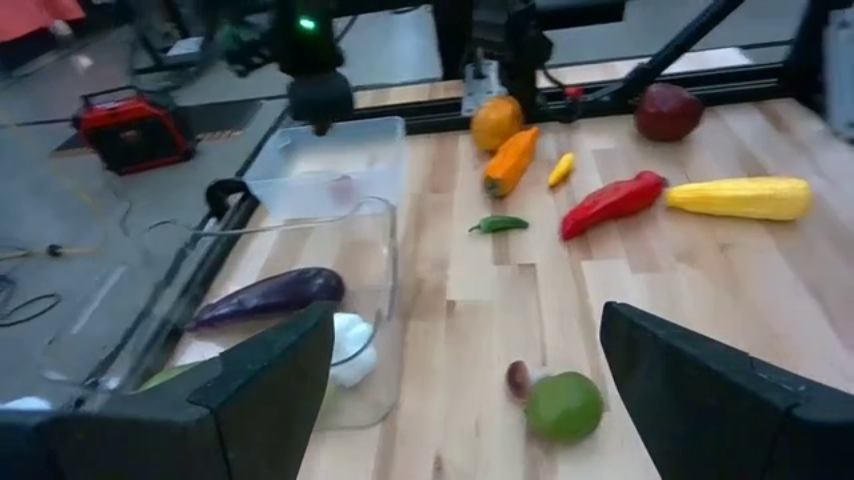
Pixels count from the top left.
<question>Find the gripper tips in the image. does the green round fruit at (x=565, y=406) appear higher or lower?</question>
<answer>lower</answer>
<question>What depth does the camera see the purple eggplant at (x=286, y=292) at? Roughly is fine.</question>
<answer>around 16in</answer>
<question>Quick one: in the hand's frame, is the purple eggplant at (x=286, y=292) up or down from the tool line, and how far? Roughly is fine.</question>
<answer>5in down</answer>
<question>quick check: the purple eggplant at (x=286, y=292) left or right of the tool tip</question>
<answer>left</answer>
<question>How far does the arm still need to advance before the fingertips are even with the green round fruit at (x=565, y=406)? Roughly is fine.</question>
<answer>around 5in</answer>
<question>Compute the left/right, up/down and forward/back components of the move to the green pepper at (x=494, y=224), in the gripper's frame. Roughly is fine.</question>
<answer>2in right, 3in down and 14in forward</answer>
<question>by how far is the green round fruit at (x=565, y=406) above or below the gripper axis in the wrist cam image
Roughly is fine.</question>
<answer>6in down</answer>
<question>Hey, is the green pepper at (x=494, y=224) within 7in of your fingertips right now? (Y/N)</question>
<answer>N</answer>
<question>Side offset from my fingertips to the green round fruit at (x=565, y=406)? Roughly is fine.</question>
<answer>3in right</answer>
